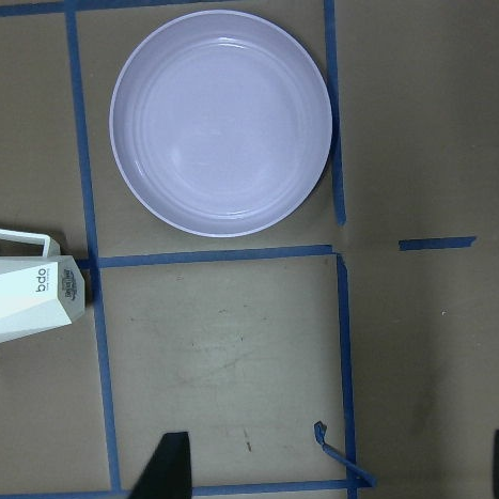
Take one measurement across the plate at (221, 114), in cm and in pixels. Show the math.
Physical size ≈ 19.9 cm
Edges: (110, 109), (330, 137)
Size in the image = √((330 − 110)² + (137 − 109)²) = 222 px
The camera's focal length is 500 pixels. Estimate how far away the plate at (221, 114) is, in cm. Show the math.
Depth = focal length × physical size ÷ size in the image = 500 × 19.9 ÷ 222 = 44.8 cm
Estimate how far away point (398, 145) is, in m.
0.46
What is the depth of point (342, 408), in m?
0.49
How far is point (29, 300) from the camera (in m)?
0.41
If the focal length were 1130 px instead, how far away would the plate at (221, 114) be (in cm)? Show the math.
Depth = focal length × physical size ÷ size in the image = 1130 × 19.9 ÷ 222 = 101.3 cm
